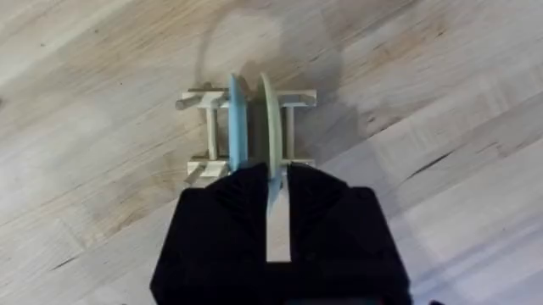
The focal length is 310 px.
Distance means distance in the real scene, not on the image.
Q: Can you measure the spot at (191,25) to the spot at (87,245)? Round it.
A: 26 cm
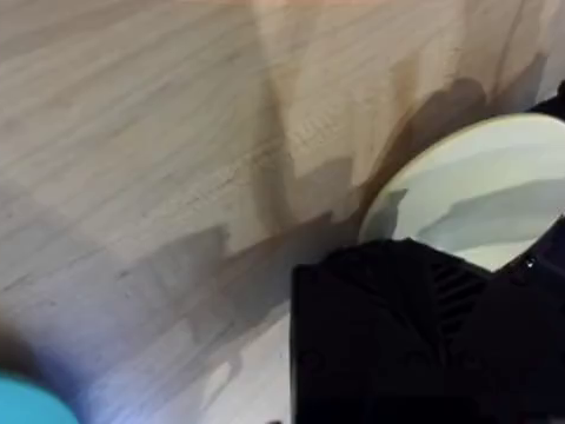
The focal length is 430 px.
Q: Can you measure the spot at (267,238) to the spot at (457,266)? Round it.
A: 8 cm
